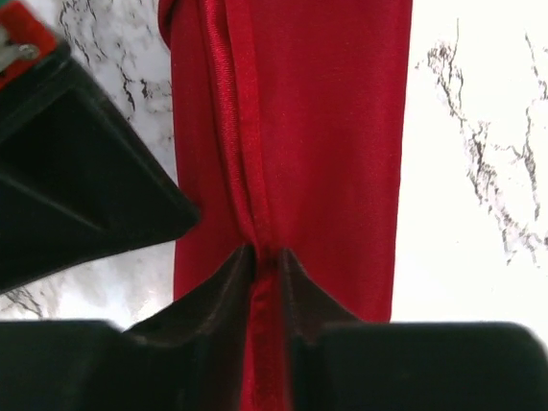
remaining TCP advance to the cloth at (289, 65)? Roughly is fine. 5 centimeters
How far do I need to slide sideways to line up with the cloth at (289, 65)? Roughly is fine. Right by 1 centimeter
